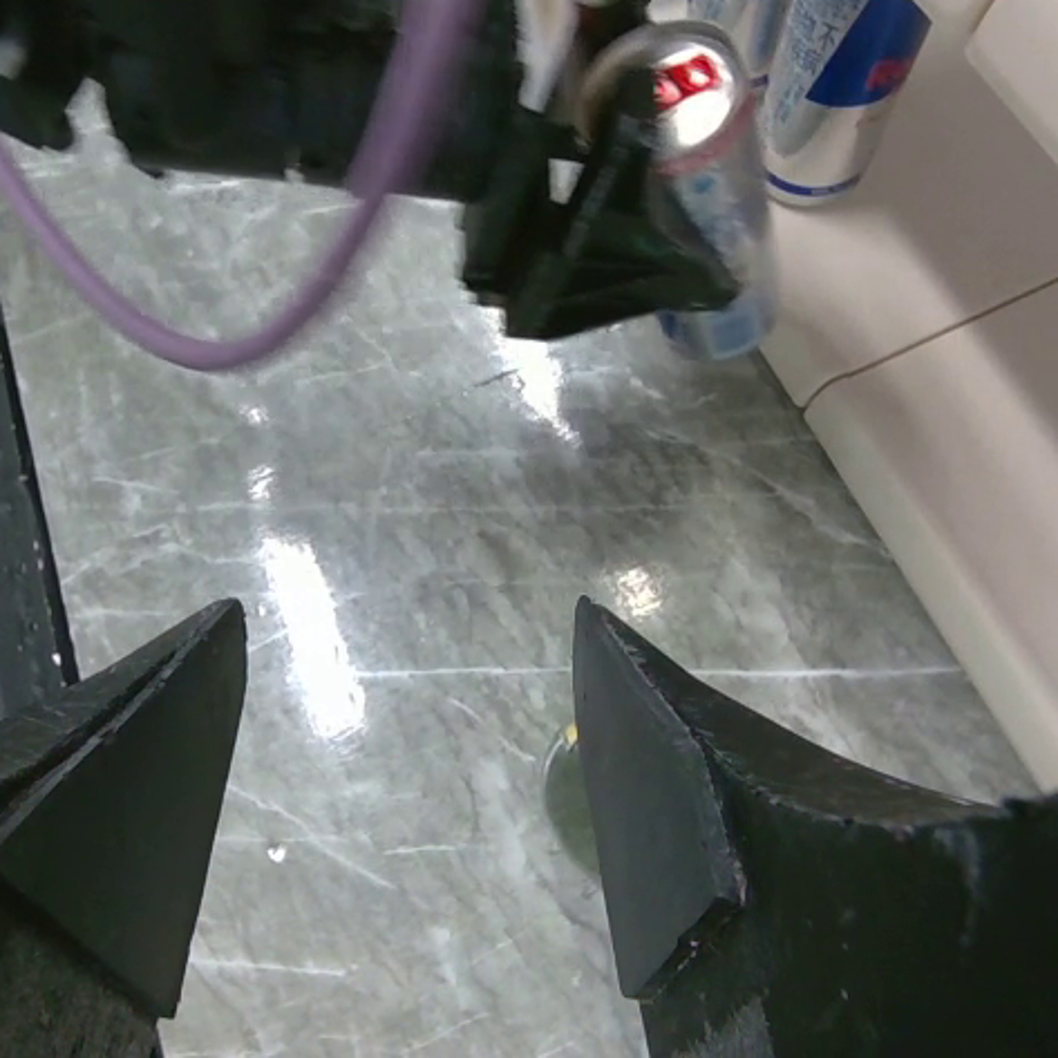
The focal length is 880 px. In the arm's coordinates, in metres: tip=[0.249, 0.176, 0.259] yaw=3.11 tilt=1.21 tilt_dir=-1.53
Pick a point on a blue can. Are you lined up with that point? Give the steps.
Blue can: pixel (853, 39)
Going straight down, the gripper lands at: (531, 742)
Error right in the image ≈ 0.136 m
Error up in the image ≈ 0.237 m
Image right, in the arm's axes = (cos(yaw), sin(yaw)) = (cos(3.11), sin(3.11)) = (-1.000, 0.032)
Image up, in the arm's axes = (-sin(yaw), cos(yaw)) = (-0.032, -1.000)
Move = error right · image right + error up · image up = 0.136 · (-1.000, 0.032) + 0.237 · (-0.032, -1.000) = (-0.144, -0.233) m
Goal = tip + move = (0.249, 0.176) + (-0.144, -0.233) = (0.105, -0.057) m
Distance to move = √((-0.144)² + (-0.233)²) = 0.274 m
Lined up (within 0.02 m)? 0.274 ≥ 0.02, so no
